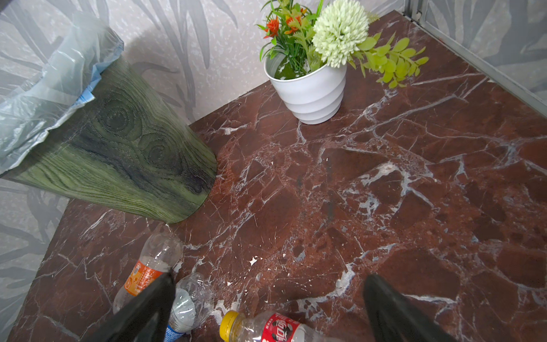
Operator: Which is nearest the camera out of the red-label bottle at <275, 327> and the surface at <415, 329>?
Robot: the surface at <415, 329>
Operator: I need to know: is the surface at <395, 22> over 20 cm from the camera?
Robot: yep
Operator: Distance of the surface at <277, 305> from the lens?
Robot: 25.9 cm
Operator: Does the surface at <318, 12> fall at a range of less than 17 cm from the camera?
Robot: nope
